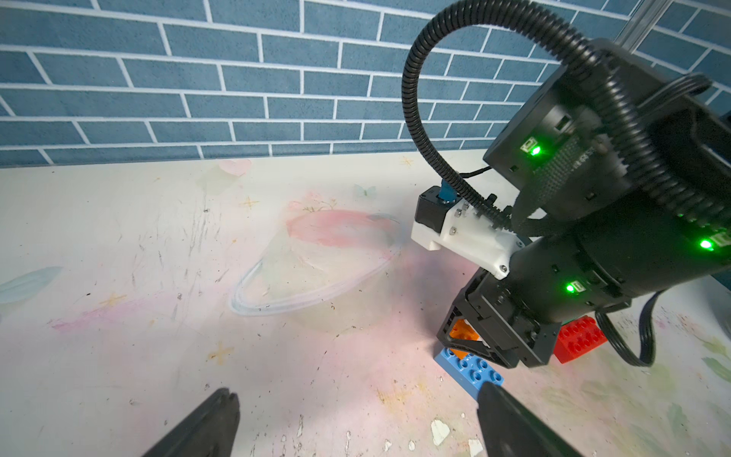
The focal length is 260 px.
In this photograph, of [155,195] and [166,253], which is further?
[155,195]

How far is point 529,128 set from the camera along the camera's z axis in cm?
11.9

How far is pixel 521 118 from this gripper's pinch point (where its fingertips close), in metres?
0.137

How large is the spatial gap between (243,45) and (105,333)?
1.241ft

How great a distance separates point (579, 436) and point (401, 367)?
19.3 centimetres

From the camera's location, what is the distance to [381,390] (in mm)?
262

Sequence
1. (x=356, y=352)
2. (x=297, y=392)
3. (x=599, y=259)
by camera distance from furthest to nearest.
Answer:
1. (x=356, y=352)
2. (x=297, y=392)
3. (x=599, y=259)

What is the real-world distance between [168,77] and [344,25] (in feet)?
0.874

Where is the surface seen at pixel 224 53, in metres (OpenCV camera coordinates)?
(-0.190, -0.257, 0.368)

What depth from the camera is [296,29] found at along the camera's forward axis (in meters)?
0.373

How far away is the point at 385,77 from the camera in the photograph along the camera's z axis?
45.8 centimetres

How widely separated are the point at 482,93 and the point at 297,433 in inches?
24.98

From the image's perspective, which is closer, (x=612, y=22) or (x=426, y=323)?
(x=426, y=323)

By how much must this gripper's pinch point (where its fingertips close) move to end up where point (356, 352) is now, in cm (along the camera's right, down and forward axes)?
(-0.1, 6.0, 18.6)

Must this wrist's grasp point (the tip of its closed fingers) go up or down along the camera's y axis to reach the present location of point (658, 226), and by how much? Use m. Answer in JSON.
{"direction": "up", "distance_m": 0.058}

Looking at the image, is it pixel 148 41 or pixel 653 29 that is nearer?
pixel 148 41

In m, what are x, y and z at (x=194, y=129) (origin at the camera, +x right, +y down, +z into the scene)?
(-0.272, -0.181, 0.428)

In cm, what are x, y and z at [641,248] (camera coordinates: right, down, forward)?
(13.3, 0.1, 11.9)

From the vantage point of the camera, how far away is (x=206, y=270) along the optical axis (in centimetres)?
31.4

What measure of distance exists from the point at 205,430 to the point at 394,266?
0.993ft

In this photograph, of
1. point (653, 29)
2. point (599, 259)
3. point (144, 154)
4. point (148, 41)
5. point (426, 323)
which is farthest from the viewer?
point (653, 29)

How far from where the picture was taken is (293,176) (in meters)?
0.443

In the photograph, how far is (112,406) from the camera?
0.222m

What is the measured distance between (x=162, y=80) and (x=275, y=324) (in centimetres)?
36.9

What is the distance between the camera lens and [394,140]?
1.838ft

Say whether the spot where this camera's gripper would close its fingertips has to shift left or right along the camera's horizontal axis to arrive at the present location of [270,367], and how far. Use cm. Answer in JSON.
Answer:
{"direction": "left", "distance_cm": 8.7}

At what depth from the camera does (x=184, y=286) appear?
297 mm
